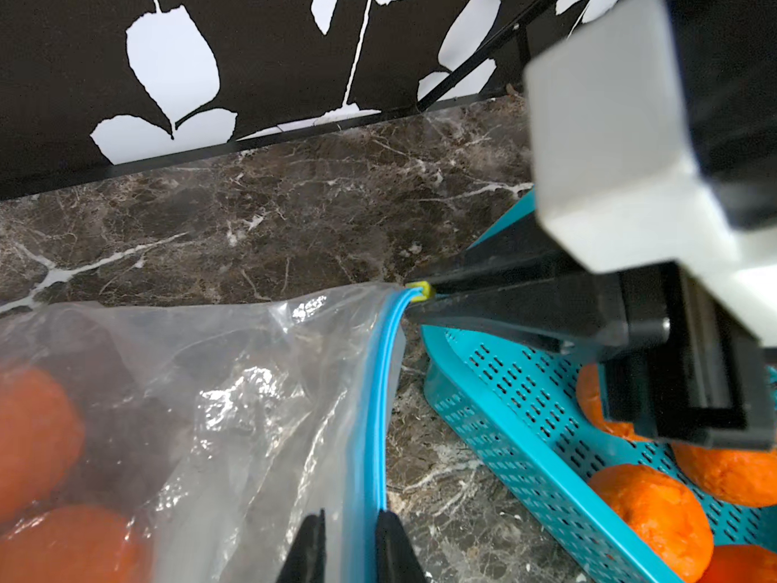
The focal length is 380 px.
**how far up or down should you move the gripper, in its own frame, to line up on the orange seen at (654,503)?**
down 12.1 centimetres

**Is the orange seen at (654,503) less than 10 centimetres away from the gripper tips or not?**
no

